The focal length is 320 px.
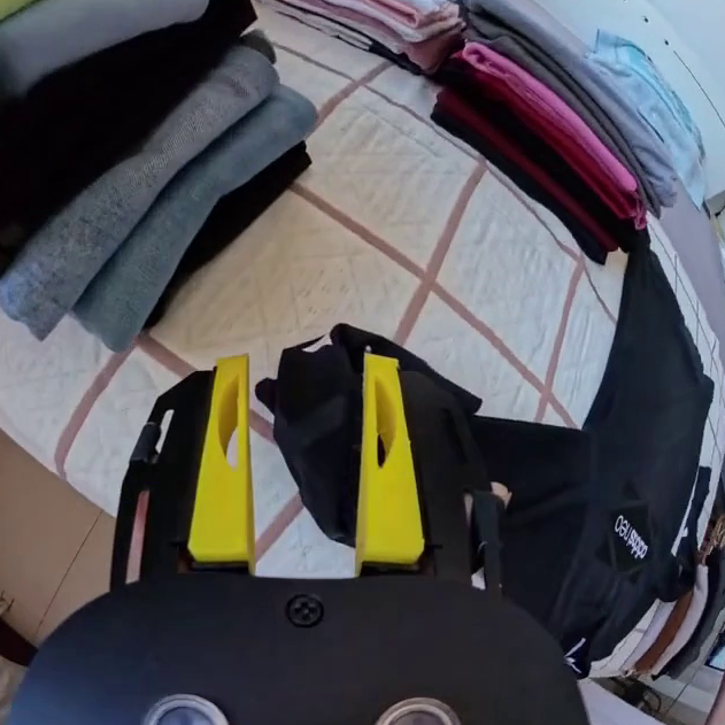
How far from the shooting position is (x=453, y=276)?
302 millimetres

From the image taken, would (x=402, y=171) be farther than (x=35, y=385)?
Yes

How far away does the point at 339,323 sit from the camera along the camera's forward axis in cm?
25.6

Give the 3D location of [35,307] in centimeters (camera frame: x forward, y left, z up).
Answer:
(9.3, 14.4, 2.6)

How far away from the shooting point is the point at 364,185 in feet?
0.93

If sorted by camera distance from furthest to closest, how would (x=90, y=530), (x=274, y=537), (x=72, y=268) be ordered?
1. (x=90, y=530)
2. (x=274, y=537)
3. (x=72, y=268)

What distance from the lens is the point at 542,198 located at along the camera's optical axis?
0.36m

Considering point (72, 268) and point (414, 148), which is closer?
point (72, 268)

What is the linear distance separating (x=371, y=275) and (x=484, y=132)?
0.818 feet

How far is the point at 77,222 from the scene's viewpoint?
100 millimetres

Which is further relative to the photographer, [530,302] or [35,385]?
[530,302]

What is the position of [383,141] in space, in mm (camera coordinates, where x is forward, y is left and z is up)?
(300, -32, 231)

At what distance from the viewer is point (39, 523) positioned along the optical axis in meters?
0.54

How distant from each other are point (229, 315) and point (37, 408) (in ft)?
0.60

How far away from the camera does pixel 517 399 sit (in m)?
0.31

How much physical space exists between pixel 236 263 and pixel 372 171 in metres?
0.17

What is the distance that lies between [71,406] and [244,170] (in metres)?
0.22

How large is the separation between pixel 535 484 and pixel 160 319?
0.37 m

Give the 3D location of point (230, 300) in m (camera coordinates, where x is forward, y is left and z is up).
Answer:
(0.230, 0.100, 0.048)

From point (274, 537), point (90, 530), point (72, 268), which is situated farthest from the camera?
point (90, 530)

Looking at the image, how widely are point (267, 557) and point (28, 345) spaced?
0.881ft

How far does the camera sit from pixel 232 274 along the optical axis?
0.765 feet

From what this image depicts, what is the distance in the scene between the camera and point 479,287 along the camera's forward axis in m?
0.31
